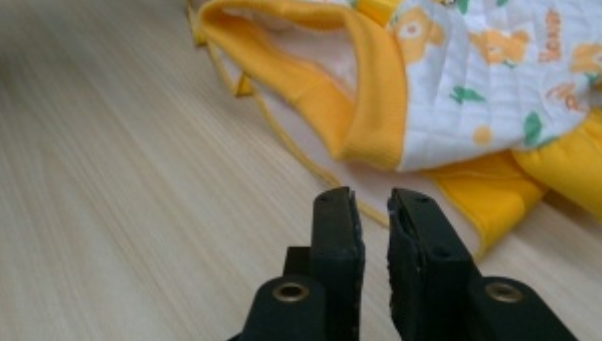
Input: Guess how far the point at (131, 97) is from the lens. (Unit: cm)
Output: Approximately 24.7 cm.
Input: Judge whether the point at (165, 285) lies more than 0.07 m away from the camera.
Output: Yes.
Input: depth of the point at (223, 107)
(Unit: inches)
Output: Approximately 9.2 in.
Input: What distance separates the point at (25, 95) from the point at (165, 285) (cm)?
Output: Approximately 15.7 cm.
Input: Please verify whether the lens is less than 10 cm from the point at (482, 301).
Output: Yes.
